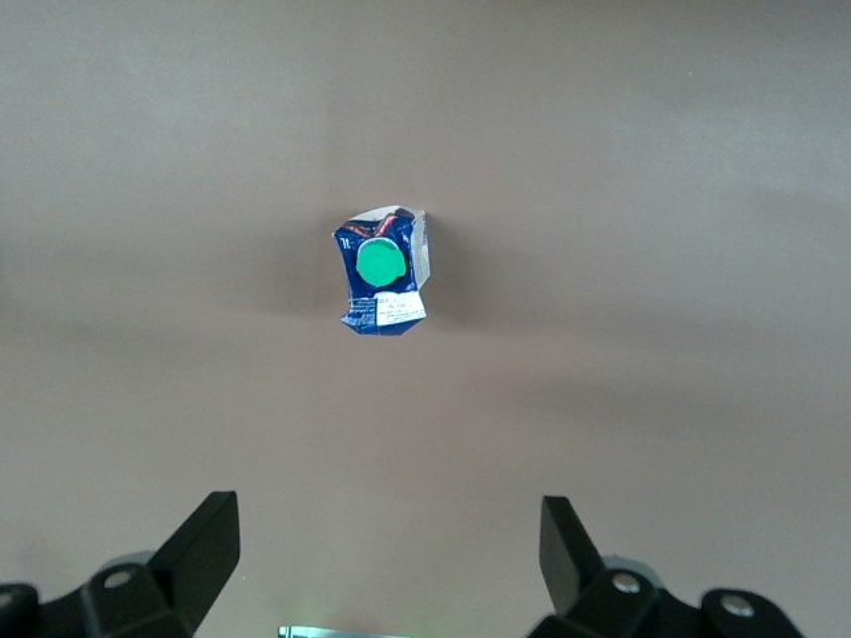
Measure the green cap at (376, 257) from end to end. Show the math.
Real span ≈ 3.3 cm
Edge pixels: (365, 241), (392, 280)
Span in pixels = √((392 − 365)² + (280 − 241)²) = 47 px
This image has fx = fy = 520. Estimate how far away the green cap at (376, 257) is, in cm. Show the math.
Distance = focal length × real span / span in pixels = 520 × 3.3 / 47 = 36.5 cm
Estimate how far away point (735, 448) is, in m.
0.61
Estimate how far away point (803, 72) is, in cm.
50.4
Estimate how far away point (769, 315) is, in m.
0.57
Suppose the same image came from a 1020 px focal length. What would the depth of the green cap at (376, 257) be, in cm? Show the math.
Distance = focal length × real span / span in pixels = 1020 × 3.3 / 47 = 71.6 cm
